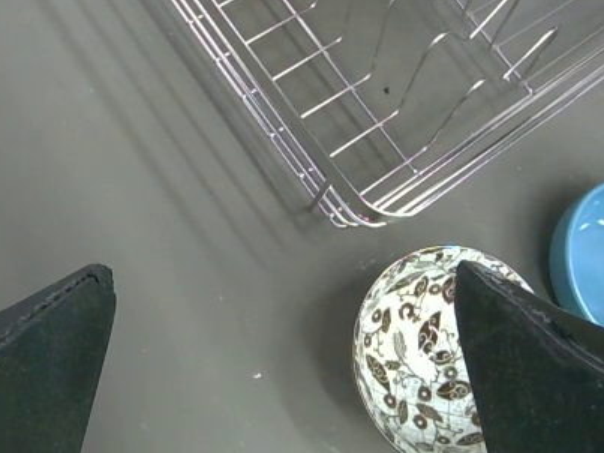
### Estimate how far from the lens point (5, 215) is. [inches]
12.9 in

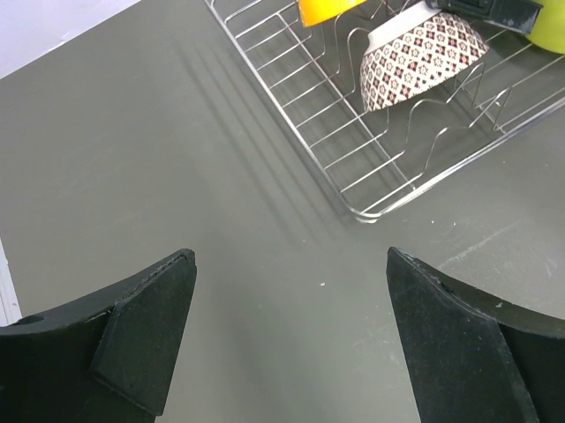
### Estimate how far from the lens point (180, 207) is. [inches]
15.6 in

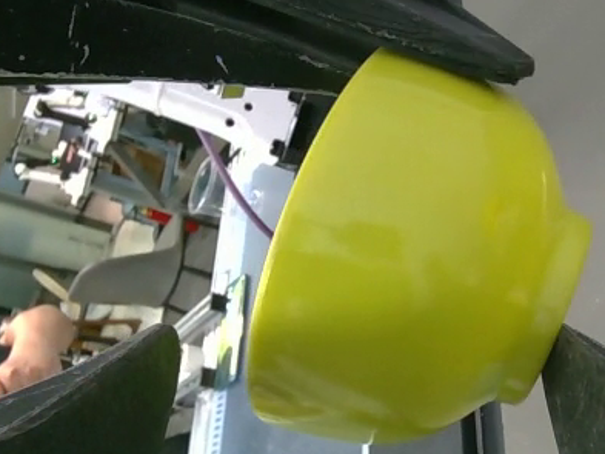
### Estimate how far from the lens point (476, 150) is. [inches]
4.8 in

